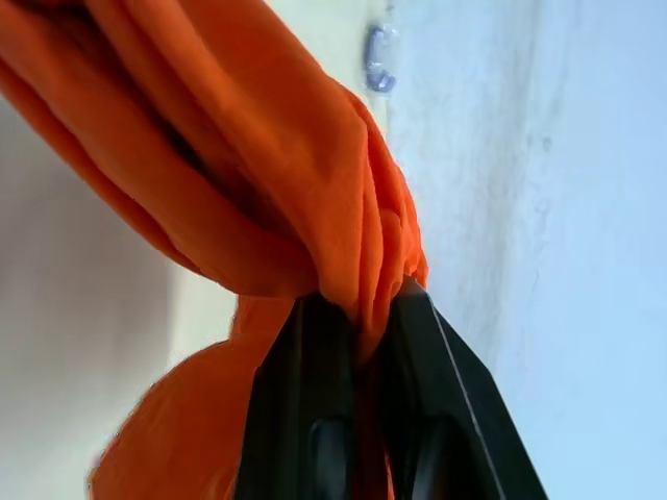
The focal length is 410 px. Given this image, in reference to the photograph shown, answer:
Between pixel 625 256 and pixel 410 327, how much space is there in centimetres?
67.7

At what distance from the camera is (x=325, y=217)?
0.068 meters

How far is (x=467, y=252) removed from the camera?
69.1 centimetres

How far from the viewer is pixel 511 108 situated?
603 mm

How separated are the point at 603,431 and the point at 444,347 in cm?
80.3

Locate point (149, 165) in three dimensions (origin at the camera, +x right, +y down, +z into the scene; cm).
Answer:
(-3.6, -1.7, 8.3)

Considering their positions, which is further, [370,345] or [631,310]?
[631,310]

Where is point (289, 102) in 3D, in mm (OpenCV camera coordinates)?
(-7, -28, 77)

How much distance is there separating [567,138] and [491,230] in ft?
0.565

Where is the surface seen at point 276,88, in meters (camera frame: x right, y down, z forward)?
(-0.010, -0.031, 0.078)

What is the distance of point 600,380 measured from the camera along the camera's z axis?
645 millimetres

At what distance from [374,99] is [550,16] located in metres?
0.262

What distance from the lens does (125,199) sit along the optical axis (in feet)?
0.299

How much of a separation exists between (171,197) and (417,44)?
0.626 meters

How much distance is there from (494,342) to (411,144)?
373 mm

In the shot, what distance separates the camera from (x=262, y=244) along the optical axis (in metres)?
0.084

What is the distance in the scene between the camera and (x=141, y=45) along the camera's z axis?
2.98 inches

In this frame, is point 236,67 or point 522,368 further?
point 522,368

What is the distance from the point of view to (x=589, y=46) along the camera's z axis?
0.547 metres

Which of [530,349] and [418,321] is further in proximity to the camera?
[530,349]

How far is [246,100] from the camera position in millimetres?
76
